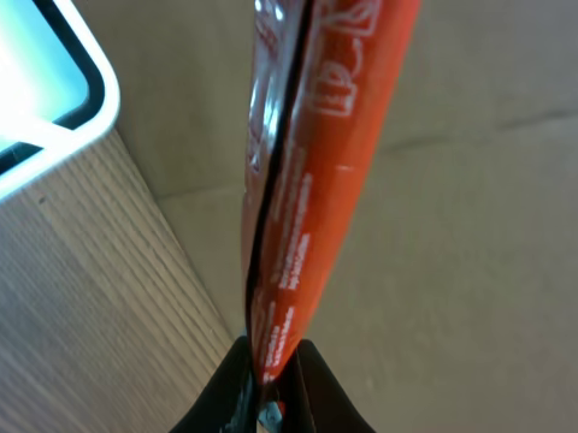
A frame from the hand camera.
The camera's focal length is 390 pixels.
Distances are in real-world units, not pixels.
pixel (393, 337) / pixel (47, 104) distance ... 10.1 inches
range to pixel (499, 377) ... 10.7 inches
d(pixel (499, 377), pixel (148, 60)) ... 12.4 inches
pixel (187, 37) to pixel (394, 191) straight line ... 5.9 inches
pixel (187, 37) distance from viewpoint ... 8.9 inches
